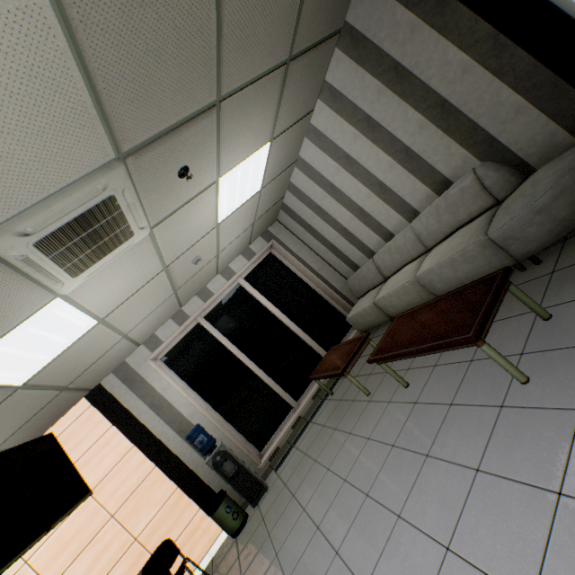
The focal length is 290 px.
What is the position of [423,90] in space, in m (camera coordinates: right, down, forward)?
(1.53, -2.21, 3.22)

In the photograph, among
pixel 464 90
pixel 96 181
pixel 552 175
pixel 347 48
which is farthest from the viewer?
pixel 347 48

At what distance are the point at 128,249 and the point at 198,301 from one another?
9.84ft

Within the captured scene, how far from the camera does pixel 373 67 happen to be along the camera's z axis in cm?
339

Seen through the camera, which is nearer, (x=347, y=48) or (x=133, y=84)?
(x=133, y=84)

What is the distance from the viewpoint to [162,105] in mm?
2074

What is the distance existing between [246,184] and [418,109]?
234 cm

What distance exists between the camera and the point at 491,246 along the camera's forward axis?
309cm

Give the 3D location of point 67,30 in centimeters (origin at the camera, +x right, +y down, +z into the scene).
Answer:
(-105, -123, 137)

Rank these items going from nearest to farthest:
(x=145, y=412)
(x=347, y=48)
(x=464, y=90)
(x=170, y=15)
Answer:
(x=170, y=15), (x=464, y=90), (x=347, y=48), (x=145, y=412)

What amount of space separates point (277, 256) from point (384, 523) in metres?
5.33

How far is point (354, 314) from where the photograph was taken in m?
5.92

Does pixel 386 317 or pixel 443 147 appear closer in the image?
pixel 443 147

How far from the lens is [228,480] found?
179 inches

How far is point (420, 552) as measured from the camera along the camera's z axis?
182cm

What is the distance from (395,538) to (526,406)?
130cm

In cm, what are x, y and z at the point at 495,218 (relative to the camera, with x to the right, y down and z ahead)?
(223, -74, 308)

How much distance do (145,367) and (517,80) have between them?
6373mm

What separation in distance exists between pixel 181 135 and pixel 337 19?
224 cm

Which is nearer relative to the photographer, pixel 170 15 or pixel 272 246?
pixel 170 15

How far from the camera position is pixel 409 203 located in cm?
433

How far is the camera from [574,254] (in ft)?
8.64

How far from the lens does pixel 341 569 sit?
224cm
